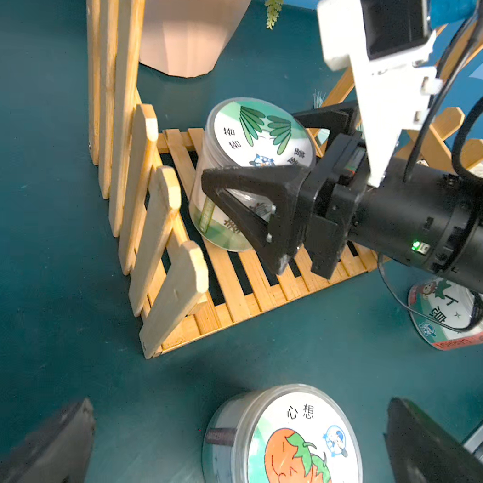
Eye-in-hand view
Report the horizontal and vertical correction that brings the gripper in line with the container at (283,428).
Answer:
Correction is 2.7 cm to the right and 9.7 cm down.
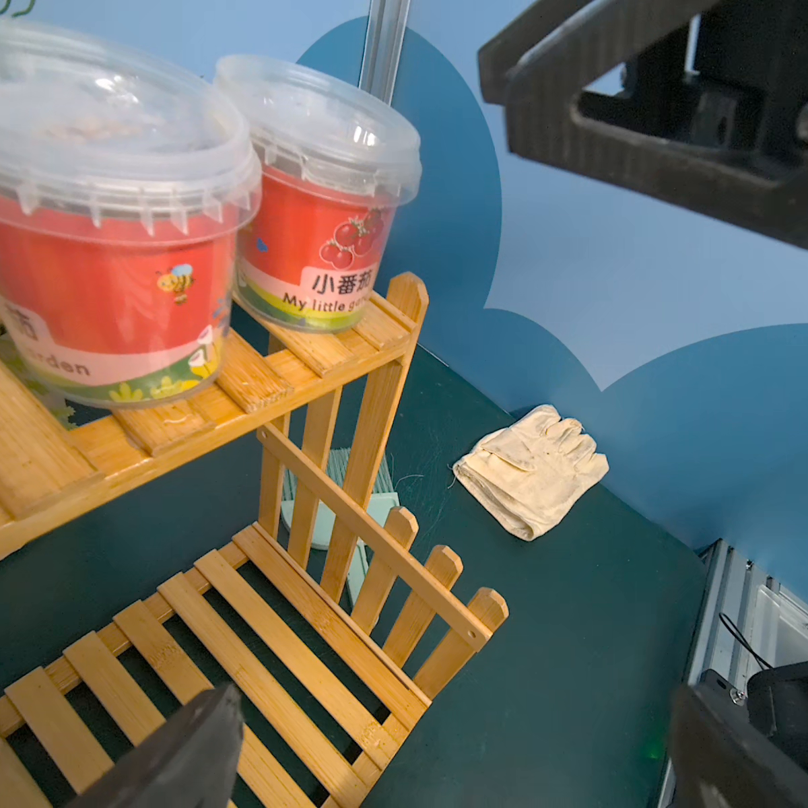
Report the horizontal and vertical correction that brings the gripper in line with the container at (334,141).
Answer:
Correction is 3.6 cm to the left and 10.2 cm up.
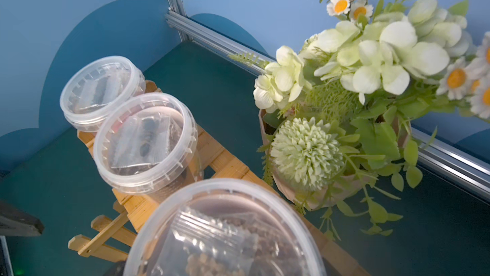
Report the horizontal and vertical correction that brings the gripper in line with the lid at (103,84).
Answer:
Correction is 9.4 cm to the left and 4.5 cm up.
